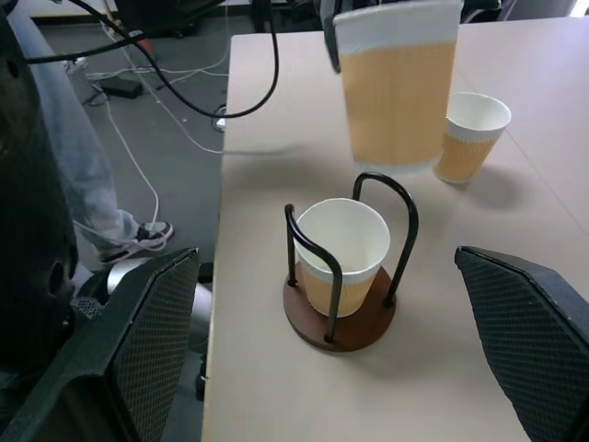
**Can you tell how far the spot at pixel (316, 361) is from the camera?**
I'd estimate 11.7 in.

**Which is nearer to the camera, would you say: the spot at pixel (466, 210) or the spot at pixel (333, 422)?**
The spot at pixel (333, 422) is closer to the camera.

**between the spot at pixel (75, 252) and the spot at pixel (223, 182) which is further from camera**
The more distant is the spot at pixel (223, 182).

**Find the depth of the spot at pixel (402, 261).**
Maybe 10.5 in.

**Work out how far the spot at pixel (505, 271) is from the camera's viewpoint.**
I'd say 3.2 in.

